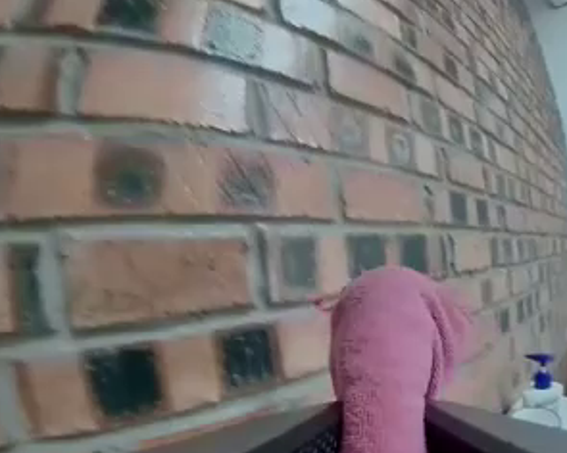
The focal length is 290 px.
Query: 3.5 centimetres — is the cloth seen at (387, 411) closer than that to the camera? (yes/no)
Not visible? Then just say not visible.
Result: No.
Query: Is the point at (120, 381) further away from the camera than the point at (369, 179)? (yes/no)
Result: No.
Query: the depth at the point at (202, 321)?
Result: About 18.4 centimetres.
